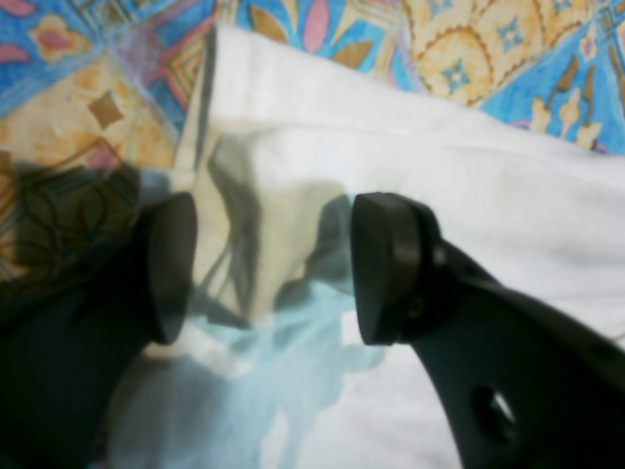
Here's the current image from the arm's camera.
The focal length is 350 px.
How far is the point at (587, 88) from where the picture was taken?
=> Looks like 16.7 cm.
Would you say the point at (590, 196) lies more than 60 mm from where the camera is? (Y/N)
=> Y
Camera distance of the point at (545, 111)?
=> The depth is 16.1 cm.
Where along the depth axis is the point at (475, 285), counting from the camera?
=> 7.4 cm from the camera.
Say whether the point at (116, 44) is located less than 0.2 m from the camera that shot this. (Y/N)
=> Y
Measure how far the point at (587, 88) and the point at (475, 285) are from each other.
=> I get 15.0 cm.
